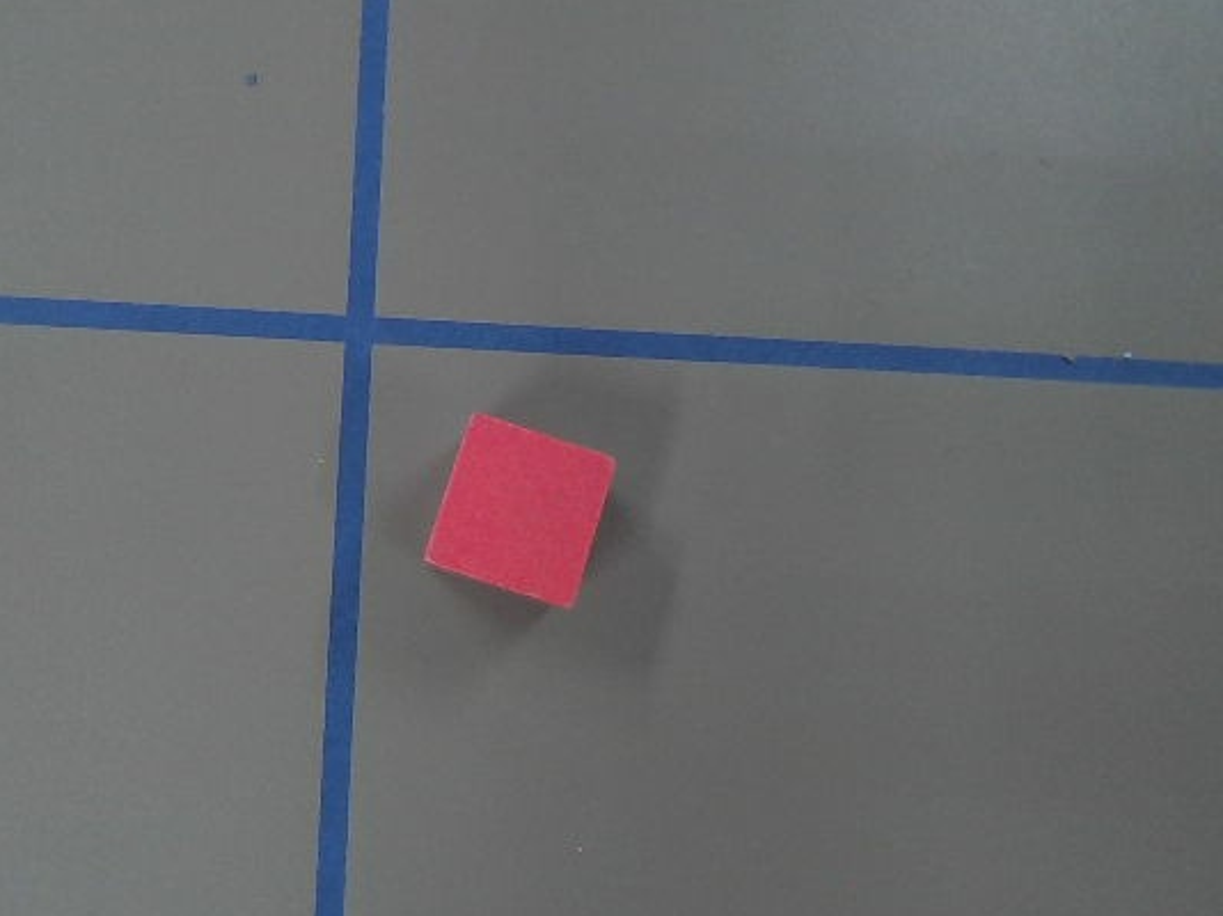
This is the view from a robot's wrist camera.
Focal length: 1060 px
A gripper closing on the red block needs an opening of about 5.0 centimeters.
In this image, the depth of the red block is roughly 33.7 centimeters.
